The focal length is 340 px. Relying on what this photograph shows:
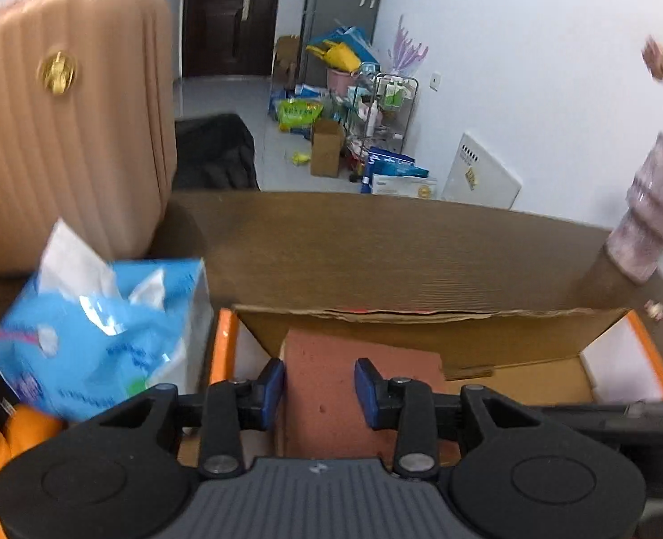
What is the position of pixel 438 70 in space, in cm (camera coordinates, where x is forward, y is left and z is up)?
(135.5, -52.2, 96.1)

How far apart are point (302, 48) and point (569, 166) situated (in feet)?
7.320

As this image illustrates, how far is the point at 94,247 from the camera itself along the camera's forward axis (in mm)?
203

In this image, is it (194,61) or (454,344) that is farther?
(194,61)

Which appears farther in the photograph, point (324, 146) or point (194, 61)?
point (194, 61)

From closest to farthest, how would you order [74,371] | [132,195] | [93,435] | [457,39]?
[93,435], [74,371], [132,195], [457,39]

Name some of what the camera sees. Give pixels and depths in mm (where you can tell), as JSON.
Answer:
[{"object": "dark wood bench", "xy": [367, 249], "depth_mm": 310}, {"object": "blurred pinkish vase", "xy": [649, 213]}, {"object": "blue tissue pack", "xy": [98, 339], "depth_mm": 133}, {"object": "ribbed beige suitcase", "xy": [53, 142], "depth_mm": 144}]

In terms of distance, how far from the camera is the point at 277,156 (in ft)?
6.733

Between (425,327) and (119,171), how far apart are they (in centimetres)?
21.2

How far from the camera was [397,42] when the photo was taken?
1.756 m

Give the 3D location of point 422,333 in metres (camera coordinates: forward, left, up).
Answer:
(0.187, -0.053, -0.037)

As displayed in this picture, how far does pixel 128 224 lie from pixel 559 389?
0.361 meters

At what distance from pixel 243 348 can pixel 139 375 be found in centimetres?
5.5

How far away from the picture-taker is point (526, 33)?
0.773 meters

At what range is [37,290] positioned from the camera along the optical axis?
0.453ft

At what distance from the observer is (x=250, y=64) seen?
355.2 centimetres

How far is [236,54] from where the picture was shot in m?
3.421

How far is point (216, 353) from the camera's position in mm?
134
